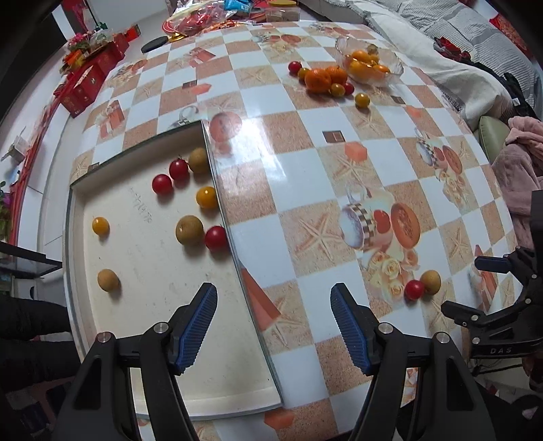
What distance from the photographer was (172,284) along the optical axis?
0.18 m

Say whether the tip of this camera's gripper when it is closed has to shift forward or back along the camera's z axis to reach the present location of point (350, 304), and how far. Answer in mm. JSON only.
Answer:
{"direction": "back", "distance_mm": 40}

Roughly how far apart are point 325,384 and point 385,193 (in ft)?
0.69

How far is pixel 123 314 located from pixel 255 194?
0.637 feet

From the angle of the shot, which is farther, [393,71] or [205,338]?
[393,71]

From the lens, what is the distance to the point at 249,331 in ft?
0.57

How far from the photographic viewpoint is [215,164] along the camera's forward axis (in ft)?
0.71

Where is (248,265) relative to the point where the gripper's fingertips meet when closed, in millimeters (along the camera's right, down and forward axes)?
(-23, -3, 60)

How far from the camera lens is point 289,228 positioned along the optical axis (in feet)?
0.65

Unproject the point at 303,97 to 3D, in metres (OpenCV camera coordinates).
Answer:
(0.041, -0.185, 0.244)

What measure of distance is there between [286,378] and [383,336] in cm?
14.2

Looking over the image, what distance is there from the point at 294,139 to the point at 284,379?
254 millimetres

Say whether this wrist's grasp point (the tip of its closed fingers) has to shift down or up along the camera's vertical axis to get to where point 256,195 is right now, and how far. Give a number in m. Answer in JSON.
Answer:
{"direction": "up", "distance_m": 0.070}

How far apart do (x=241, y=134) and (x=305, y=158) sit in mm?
81

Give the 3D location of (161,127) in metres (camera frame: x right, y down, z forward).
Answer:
(-0.154, -0.143, 0.234)

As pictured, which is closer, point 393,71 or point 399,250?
point 399,250

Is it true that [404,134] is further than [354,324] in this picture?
Yes

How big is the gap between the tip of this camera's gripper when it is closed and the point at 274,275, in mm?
58

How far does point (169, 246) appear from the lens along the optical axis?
189 mm

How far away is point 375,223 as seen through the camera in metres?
0.20

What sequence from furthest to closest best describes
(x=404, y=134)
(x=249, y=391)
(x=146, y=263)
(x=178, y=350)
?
(x=404, y=134) → (x=146, y=263) → (x=249, y=391) → (x=178, y=350)

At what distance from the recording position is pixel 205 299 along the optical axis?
0.10 m

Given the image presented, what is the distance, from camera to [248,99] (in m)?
0.24

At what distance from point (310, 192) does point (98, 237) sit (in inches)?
10.01

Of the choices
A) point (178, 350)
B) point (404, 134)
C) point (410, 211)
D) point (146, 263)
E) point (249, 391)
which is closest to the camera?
point (178, 350)

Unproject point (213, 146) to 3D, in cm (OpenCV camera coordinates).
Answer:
(-6.9, -9.8, 22.3)

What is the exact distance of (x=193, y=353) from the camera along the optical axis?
0.07 m
